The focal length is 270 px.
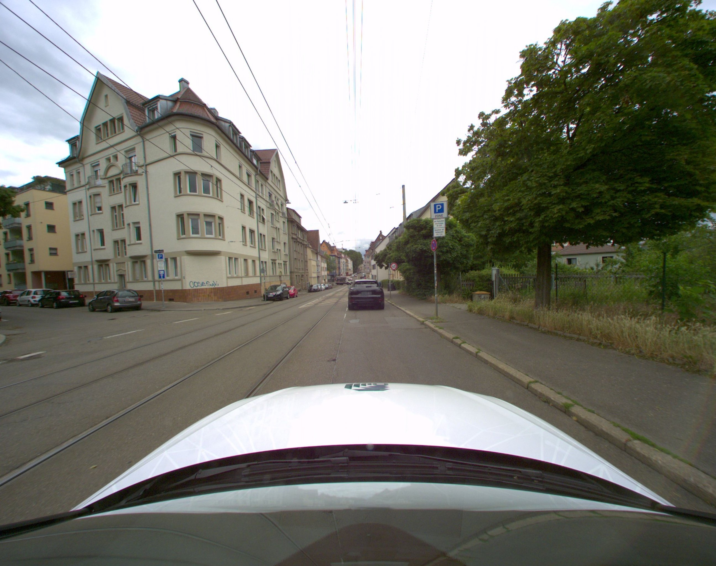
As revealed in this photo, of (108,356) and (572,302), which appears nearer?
(108,356)

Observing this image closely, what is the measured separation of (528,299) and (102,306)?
2534cm

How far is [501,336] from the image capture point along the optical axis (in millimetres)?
6517

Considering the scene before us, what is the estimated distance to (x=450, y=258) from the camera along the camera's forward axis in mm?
14919

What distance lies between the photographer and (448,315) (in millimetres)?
10542

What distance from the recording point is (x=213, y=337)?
26.9ft

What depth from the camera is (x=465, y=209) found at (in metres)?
7.59

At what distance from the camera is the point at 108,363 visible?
575cm

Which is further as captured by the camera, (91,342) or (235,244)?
(235,244)

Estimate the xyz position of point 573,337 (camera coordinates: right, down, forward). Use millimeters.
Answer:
(4513, 1181, 5755)

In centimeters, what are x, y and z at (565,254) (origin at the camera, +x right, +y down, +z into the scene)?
(3769, -498, 4984)

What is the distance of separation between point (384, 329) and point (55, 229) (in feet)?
153

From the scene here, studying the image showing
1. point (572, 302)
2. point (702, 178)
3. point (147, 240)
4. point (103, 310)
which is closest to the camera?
point (702, 178)

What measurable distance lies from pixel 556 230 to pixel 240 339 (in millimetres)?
8235

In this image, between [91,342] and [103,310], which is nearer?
[91,342]

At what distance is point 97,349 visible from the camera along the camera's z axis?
752 centimetres

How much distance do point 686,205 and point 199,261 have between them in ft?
83.8

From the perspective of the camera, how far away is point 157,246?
73.9 feet

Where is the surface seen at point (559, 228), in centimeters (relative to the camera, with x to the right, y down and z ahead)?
(403, -107, 550)

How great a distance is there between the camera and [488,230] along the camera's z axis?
689 centimetres

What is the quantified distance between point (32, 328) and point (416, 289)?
68.4 feet

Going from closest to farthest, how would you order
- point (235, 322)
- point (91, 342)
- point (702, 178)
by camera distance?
point (702, 178), point (91, 342), point (235, 322)

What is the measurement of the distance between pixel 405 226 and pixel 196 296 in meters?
17.6
